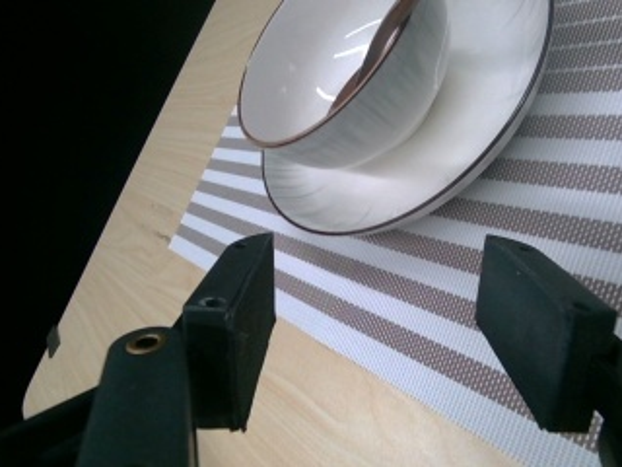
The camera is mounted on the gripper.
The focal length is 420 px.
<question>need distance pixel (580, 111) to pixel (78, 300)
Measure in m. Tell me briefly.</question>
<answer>Straight-line distance, pixel (580, 111) to pixel (78, 300): 0.546m.</answer>
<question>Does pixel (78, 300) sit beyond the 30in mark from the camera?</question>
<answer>no</answer>
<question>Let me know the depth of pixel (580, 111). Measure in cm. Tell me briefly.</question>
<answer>The depth of pixel (580, 111) is 17.4cm.</answer>
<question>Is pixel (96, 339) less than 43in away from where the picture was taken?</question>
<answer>yes</answer>
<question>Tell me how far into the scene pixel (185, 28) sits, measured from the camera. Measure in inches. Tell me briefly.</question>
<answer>Pixel (185, 28) lies at roughly 24.2in from the camera.</answer>
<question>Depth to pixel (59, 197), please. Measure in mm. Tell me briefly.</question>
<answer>Pixel (59, 197) sits 554mm from the camera.</answer>
